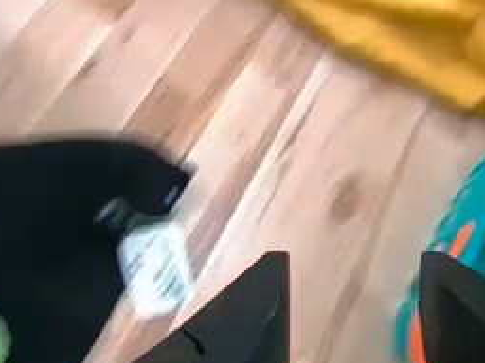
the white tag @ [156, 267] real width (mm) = 39
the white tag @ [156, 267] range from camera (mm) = 367
